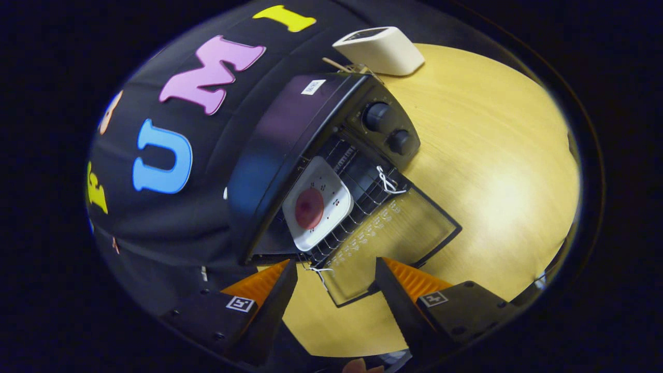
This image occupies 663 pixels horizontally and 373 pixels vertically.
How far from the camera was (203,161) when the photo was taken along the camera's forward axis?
1.760 feet

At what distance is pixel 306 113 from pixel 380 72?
1.181ft

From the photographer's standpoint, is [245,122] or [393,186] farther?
[245,122]

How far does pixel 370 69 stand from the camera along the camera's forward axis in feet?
1.140

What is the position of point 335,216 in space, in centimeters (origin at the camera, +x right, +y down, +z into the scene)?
(-0.1, 4.1, 25.9)

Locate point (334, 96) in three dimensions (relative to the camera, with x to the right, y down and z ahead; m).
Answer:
(-0.002, -0.113, 0.145)

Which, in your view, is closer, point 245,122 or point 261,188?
point 261,188

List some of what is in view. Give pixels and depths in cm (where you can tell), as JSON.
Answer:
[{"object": "white string", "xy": [387, 184]}, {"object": "cloth wall", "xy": [155, 223]}, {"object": "white square plate", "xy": [336, 209], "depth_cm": 26.1}]

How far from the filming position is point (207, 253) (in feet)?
2.154

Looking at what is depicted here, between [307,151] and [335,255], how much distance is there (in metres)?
0.276

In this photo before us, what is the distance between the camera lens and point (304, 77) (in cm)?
21.0

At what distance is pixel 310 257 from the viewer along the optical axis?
324mm

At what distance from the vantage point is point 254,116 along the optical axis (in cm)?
54.5

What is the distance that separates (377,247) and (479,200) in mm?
202

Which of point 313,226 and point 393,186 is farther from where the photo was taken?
point 313,226

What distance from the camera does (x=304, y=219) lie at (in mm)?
300

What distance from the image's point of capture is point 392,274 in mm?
109

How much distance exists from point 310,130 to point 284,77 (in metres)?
0.581
